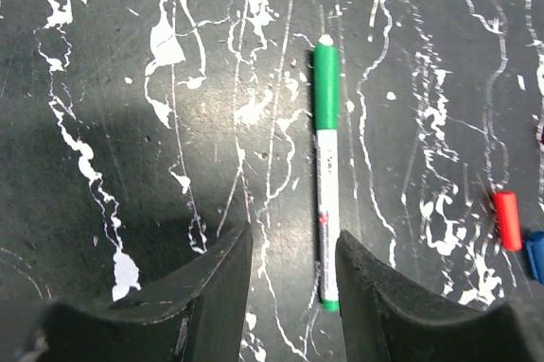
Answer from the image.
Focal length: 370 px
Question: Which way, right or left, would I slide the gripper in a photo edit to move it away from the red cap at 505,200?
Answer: left

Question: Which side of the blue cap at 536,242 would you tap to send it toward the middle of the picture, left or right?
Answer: right

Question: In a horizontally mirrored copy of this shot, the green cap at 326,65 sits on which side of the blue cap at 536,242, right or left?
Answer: right

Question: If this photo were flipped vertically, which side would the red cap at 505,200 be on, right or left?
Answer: right

